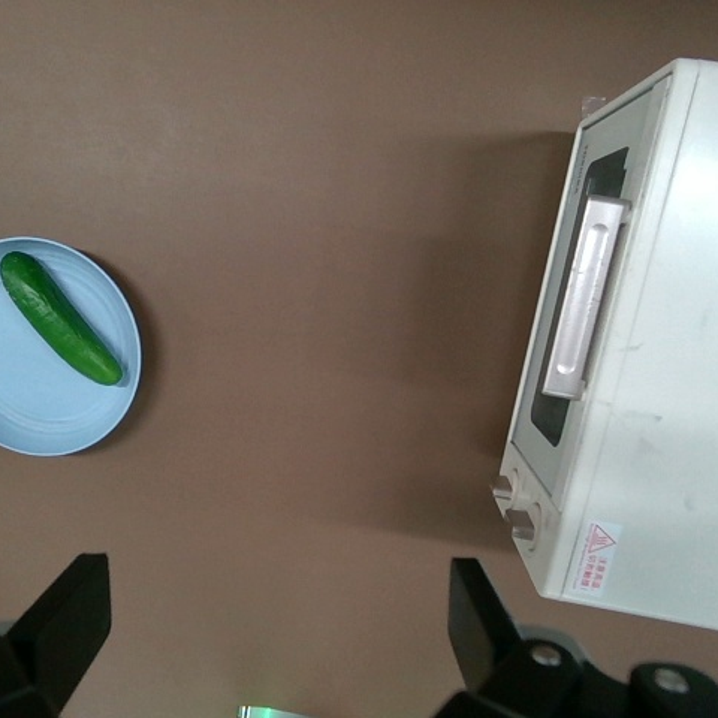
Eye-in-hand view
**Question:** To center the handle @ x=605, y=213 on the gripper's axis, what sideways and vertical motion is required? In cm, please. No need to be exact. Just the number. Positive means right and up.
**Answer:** [19, 12]

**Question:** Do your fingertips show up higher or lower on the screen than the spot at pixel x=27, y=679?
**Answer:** higher

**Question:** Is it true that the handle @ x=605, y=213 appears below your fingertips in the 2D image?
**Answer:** no

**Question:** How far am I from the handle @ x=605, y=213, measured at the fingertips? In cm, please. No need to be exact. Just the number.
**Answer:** 32

